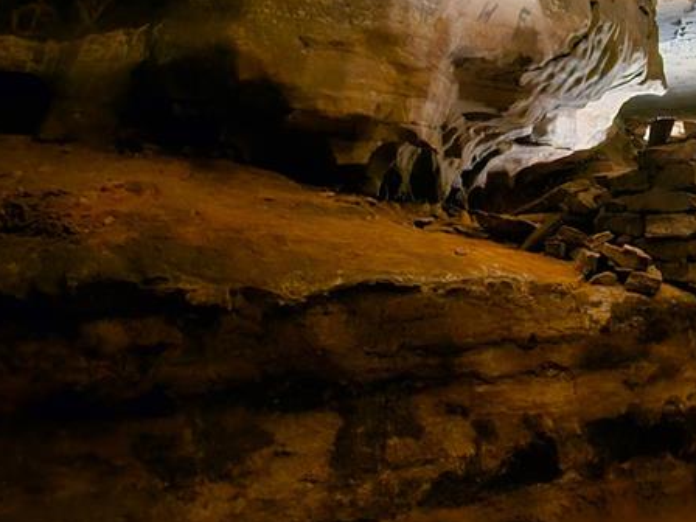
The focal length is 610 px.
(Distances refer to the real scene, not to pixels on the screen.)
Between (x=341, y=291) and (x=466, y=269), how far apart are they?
0.62m

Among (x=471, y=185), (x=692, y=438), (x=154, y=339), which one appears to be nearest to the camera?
(x=154, y=339)

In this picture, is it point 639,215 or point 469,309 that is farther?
point 639,215

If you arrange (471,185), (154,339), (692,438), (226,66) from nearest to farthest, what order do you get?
1. (154,339)
2. (692,438)
3. (226,66)
4. (471,185)

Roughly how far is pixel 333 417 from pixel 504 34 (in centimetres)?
272

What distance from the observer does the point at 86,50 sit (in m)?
4.02

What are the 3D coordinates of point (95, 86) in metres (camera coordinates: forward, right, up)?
(3.96, -1.38, 1.06)

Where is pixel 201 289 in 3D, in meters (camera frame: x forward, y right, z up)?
(2.56, -0.50, -0.08)

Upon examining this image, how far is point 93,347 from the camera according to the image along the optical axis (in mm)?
2533

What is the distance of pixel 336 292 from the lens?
8.56 ft

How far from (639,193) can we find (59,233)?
3029 mm

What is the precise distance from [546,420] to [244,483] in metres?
1.27

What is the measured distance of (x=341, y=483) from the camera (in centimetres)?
260

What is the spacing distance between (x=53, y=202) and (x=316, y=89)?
1.31 metres

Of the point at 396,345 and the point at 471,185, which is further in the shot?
the point at 471,185

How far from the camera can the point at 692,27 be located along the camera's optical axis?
667 cm

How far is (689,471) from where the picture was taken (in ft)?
9.80

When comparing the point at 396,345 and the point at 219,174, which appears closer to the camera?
the point at 396,345

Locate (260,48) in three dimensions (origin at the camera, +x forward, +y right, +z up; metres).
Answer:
(3.47, -0.44, 1.18)

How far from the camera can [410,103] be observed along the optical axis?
360cm

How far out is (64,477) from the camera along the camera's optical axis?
250cm

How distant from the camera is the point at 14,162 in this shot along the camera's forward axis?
355cm

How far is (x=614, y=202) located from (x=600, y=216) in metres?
0.13
